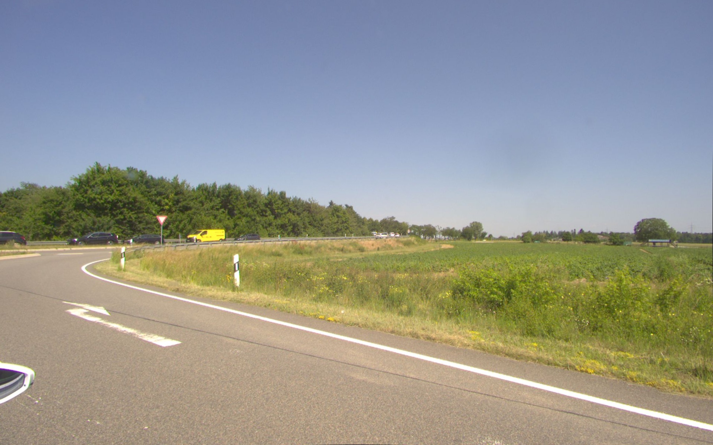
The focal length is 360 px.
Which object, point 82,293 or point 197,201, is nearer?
point 82,293

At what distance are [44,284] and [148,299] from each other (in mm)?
4939

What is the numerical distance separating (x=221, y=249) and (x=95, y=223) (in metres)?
21.5

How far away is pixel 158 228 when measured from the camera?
51.1 metres

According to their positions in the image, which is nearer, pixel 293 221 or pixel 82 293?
pixel 82 293

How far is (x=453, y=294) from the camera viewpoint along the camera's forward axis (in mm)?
9774

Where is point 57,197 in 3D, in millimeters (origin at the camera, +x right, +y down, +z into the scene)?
(-37582, -3802, 45656)

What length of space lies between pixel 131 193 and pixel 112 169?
449 centimetres

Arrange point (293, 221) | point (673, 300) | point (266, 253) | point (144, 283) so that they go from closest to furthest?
point (673, 300), point (144, 283), point (266, 253), point (293, 221)

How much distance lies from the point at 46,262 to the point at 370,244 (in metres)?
57.0

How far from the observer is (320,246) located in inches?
2253

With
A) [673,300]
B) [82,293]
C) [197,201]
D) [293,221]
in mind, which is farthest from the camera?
[293,221]

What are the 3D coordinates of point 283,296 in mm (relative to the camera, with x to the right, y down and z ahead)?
(-2209, 1962, 10999)

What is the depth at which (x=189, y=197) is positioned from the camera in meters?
60.2

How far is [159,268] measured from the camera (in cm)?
1753

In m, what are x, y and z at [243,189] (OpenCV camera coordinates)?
(-24.68, -8.35, 79.51)

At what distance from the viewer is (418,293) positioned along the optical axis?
34.1ft

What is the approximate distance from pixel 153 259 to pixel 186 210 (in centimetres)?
4227

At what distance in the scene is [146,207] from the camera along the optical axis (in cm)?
5103

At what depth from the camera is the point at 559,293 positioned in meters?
8.64

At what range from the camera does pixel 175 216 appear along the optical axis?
176ft

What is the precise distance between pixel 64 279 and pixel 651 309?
54.8 feet

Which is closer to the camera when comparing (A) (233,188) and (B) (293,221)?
(A) (233,188)
